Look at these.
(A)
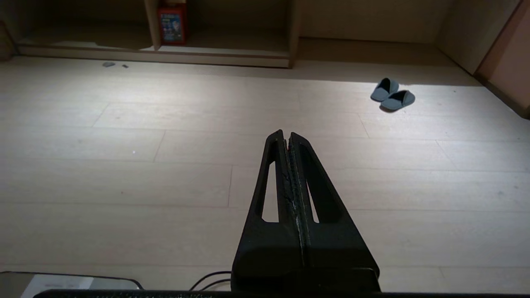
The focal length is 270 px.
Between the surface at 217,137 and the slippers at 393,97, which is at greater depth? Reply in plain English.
Comparing the slippers at 393,97 and the surface at 217,137, the more distant object is the slippers at 393,97.
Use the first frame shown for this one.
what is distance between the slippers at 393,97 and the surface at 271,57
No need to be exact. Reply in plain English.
The direct distance between the slippers at 393,97 and the surface at 271,57 works out to 0.7 m.
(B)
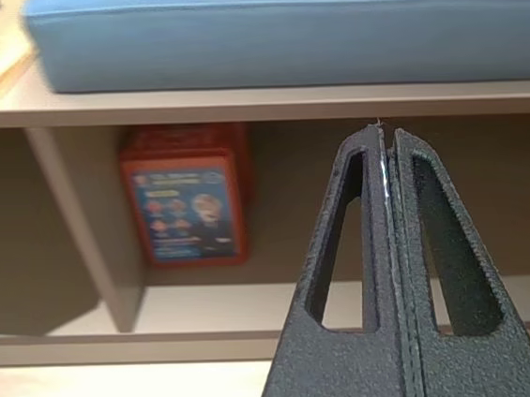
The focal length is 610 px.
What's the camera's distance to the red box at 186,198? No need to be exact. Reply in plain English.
The estimated depth of the red box at 186,198 from the camera is 0.8 m.
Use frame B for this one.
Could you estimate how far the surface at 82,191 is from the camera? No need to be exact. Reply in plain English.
The camera depth at the surface at 82,191 is 0.6 m.
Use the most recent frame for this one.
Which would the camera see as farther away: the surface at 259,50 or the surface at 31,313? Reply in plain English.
Looking at the surface at 259,50 and the surface at 31,313, the one further back is the surface at 31,313.
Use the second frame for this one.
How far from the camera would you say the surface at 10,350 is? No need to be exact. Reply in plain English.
Judging by eye, the surface at 10,350 is 0.8 m from the camera.
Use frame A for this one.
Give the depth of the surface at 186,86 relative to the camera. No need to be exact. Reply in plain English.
The surface at 186,86 appears at a camera distance of 1.4 m.
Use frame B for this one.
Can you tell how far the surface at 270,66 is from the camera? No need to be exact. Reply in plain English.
The distance from the camera to the surface at 270,66 is 0.5 m.
